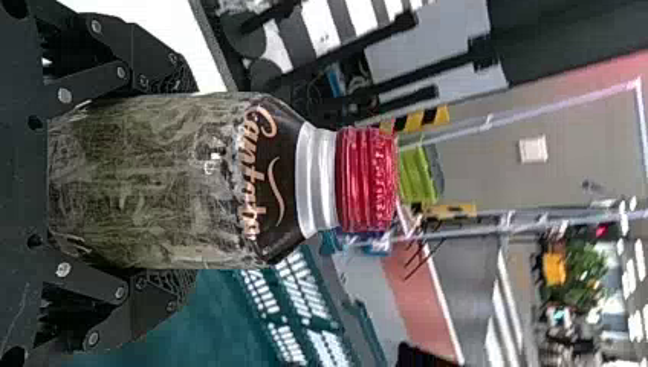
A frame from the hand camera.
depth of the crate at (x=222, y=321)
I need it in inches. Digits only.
21.9
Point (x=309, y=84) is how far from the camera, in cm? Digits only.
216.2
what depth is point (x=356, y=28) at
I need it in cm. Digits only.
299.2
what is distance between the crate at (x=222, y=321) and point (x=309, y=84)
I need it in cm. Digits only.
183.0
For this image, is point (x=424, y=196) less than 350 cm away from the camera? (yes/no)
yes
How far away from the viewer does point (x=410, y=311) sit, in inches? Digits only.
118.3
